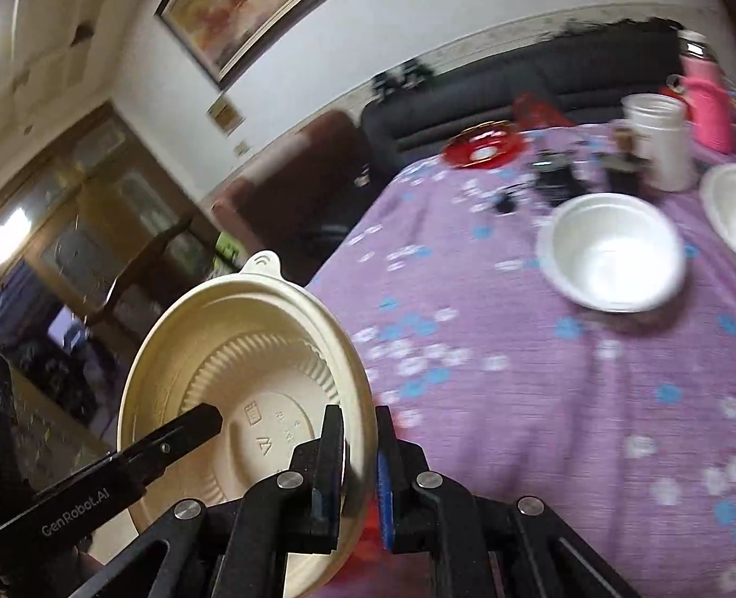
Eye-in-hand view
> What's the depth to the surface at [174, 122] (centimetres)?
The surface at [174, 122] sits about 229.3 cm away.
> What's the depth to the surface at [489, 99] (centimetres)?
The surface at [489, 99] sits about 115.5 cm away.
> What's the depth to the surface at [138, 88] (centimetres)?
The surface at [138, 88] sits about 205.7 cm away.
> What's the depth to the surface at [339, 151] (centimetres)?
The surface at [339, 151] sits about 167.5 cm away.
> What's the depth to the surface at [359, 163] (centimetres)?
The surface at [359, 163] sits about 169.9 cm away.
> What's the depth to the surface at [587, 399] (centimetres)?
The surface at [587, 399] sits about 19.5 cm away.
